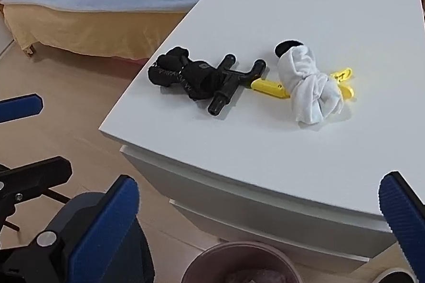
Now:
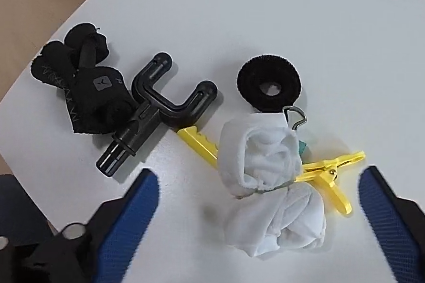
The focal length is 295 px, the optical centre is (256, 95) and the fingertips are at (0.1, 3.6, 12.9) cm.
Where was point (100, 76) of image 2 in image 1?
[200, 63]
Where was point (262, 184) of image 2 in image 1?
[304, 73]
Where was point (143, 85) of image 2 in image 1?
[224, 68]
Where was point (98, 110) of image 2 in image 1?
[205, 77]
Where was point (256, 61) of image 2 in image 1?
[282, 43]
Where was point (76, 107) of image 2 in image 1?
[189, 82]
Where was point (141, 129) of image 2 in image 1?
[230, 86]
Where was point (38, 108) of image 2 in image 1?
[150, 103]
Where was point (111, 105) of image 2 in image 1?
[212, 74]
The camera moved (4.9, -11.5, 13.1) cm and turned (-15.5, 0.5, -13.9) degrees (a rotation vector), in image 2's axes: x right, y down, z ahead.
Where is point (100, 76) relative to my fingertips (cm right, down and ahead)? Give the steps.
Match in image 1: (200, 63)
Lens distortion: too large to triangulate
Depth by eye ≈ 15.3 cm
Right of the camera ≈ -9.0 cm
Down from the camera ≈ -1.1 cm
From the fingertips = (right, down, depth) - fingertips = (-9.0, -1.1, 15.3) - (0.1, 3.6, 12.9) = (-9.1, -4.7, 2.4) cm
Between the fingers? no
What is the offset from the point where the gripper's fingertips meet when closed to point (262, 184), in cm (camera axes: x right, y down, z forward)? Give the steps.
Match in image 1: (304, 73)
Lens distortion: small
With the camera's turn undone = (304, 73) rotated by (15.5, -0.5, 13.9) degrees = (318, 3)
Shift in y = 3 - 184 = -181 px
Pixels from centre = 3 - 95 = -92 px
Depth = (focal length · move down - pixels from centre · move ahead) / shift = (295 · (-11.5) - (-92) · 13.1) / (-181) = (-3392.5 - (-1205.2)) / (-181) = -2187.3 / (-181) = 12.1 cm
Right of the camera = (x - centre x) · depth / focal length = (262 - 256) · 12.1 / 295 = 0.2 cm
Down from the camera = (y - centre y) · depth / focal length = (184 - 95) · 12.1 / 295 = 3.7 cm
From the fingertips = (right, down, depth) - fingertips = (0.2, 3.7, 12.1) - (0.1, 3.6, 12.9) = (0.1, 0.1, -0.8) cm
Between the fingers? yes
